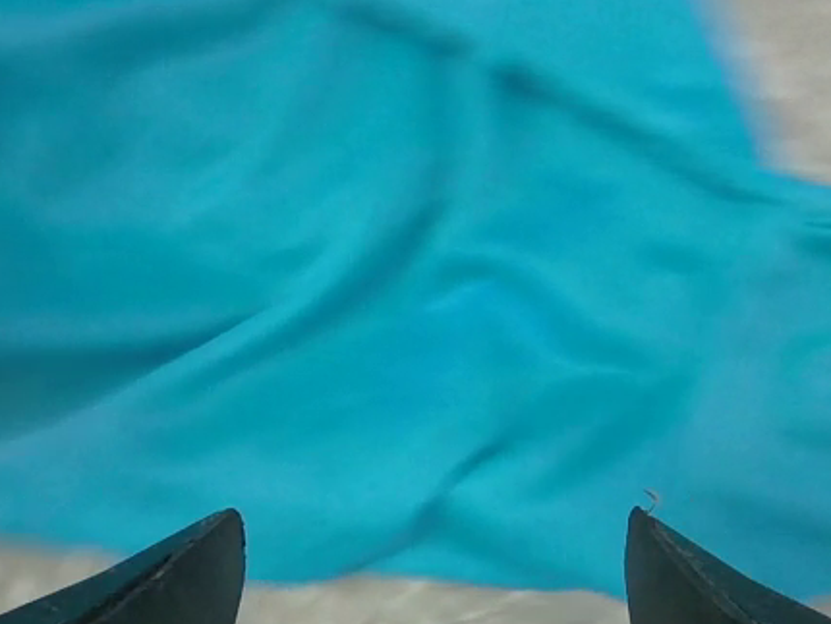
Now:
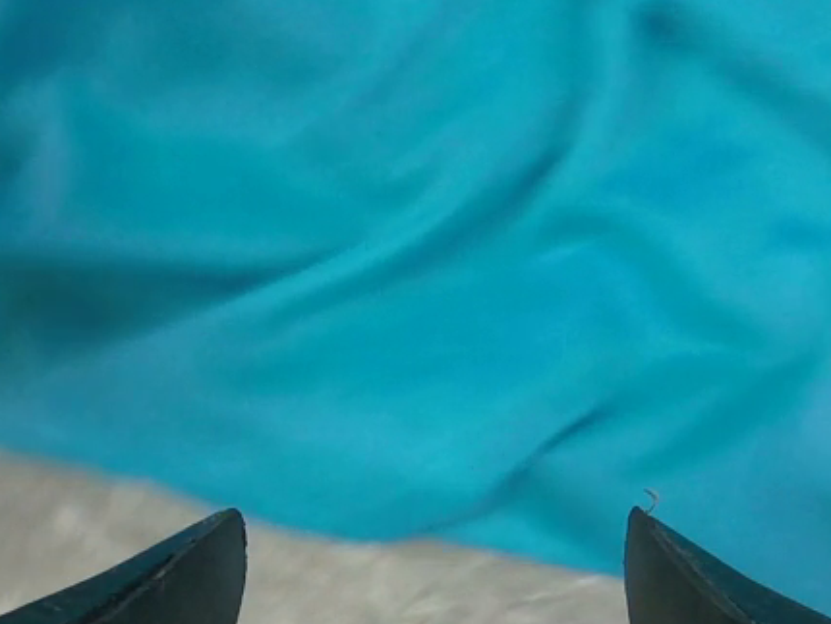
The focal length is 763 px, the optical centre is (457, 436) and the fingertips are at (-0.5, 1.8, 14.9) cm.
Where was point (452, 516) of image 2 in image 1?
[380, 550]
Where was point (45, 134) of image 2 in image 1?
out of view
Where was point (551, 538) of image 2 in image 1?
[475, 559]
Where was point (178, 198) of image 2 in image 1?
[95, 282]
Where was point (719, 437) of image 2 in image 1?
[614, 452]
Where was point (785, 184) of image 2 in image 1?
[649, 214]
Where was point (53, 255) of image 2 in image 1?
out of view
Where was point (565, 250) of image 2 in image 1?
[455, 295]
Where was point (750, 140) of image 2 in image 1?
[614, 176]
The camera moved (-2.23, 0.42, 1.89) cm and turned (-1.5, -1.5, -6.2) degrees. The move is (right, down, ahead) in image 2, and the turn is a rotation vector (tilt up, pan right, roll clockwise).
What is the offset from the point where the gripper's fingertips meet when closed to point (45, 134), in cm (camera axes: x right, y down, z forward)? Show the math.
In image 1: out of view, so can't triangulate
Depth ≈ 25.4 cm
Right of the camera ≈ -13.9 cm
Down from the camera ≈ -10.2 cm
From the fingertips = (right, down, depth) - fingertips = (-13.9, -10.2, 25.4) - (-0.5, 1.8, 14.9) = (-13.4, -12.0, 10.5) cm
Between the fingers? no
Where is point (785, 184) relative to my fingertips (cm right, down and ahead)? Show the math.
In image 1: (649, 214)
Lens distortion: small
Corrected for the turn = (649, 214) rotated by (1.5, 1.5, 6.2) degrees = (696, 214)
Parallax in x = 696 - 785 = -89 px
Pixels from centre = 696 - 457 = 239 px
Depth = (focal length * move right - pixels from centre * move ahead) / parallax = (763 * (-2.23) - 239 * 1.89) / (-89) = (-1701.49 - 451.71) / (-89) = -2153.2 / (-89) = 24.2 cm
Right of the camera = (x - centre x) * depth / focal length = (785 - 457) * 24.2 / 763 = 10.4 cm
Down from the camera = (y - centre y) * depth / focal length = (184 - 436) * 24.2 / 763 = -8.0 cm
From the fingertips = (right, down, depth) - fingertips = (10.4, -8.0, 24.2) - (-0.5, 1.8, 14.9) = (10.9, -9.8, 9.3) cm
Between the fingers? no
